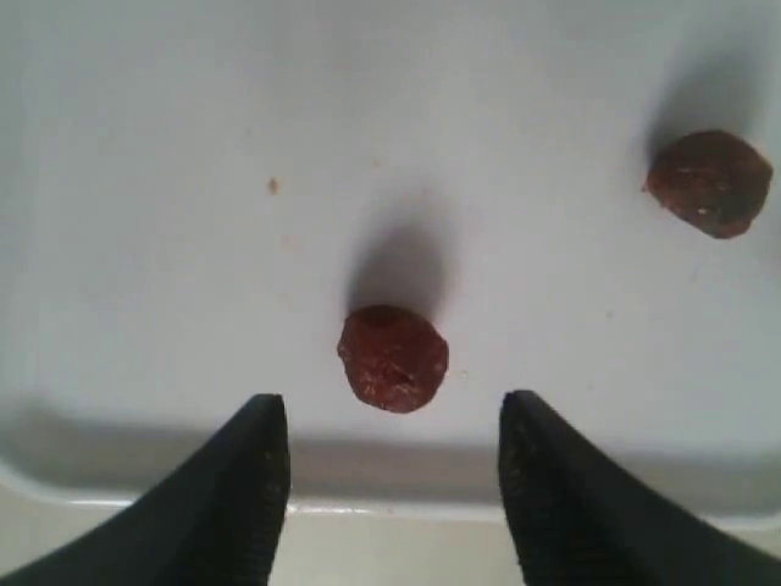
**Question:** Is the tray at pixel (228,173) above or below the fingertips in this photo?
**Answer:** In the photo, the tray at pixel (228,173) is above the fingertips.

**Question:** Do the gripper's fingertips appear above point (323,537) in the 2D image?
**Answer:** Yes.

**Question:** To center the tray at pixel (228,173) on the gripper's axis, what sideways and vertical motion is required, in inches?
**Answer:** It's 1.6 in to the left and 1.7 in up in the gripper's frame.

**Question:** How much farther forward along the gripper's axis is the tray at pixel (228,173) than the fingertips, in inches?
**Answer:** 1.9 in along the approach axis.

